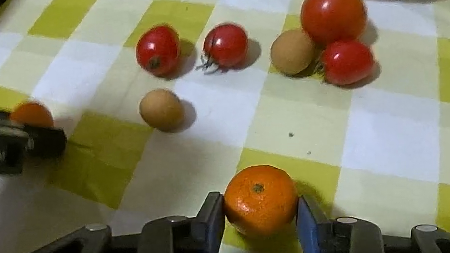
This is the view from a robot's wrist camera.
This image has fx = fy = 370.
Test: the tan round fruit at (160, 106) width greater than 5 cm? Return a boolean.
False

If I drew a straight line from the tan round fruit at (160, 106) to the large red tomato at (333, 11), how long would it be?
Approximately 12.0 cm.

